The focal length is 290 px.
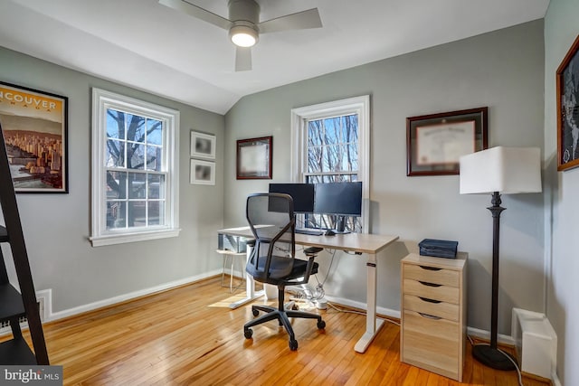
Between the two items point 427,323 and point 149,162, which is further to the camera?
point 149,162

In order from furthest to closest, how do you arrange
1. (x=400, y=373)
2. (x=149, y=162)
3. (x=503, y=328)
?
(x=149, y=162), (x=503, y=328), (x=400, y=373)

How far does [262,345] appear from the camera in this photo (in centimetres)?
224

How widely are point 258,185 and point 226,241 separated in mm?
836

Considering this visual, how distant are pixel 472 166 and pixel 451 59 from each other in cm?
112

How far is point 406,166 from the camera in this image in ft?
8.75

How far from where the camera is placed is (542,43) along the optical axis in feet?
7.01

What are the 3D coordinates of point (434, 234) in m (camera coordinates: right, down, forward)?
(1.27, 0.36, 2.53)

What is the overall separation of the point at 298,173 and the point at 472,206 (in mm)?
1783

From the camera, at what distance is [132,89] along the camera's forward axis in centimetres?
315

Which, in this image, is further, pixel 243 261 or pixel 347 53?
pixel 243 261

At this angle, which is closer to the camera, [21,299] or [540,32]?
[21,299]

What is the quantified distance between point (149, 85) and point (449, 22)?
2.94 m

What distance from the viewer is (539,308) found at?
2.13m

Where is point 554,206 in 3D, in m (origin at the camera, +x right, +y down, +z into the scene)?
(1.80, 0.09, 1.96)

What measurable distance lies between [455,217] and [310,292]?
167cm

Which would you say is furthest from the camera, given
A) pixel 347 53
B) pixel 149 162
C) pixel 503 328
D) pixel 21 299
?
pixel 149 162

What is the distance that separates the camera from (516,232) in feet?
7.26

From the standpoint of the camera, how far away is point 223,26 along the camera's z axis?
2.00m

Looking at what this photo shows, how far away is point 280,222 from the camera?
2240mm

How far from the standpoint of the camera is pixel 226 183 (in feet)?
13.5

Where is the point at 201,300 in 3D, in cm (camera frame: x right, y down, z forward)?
(-97, 118, 316)

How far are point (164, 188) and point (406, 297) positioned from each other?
2913mm
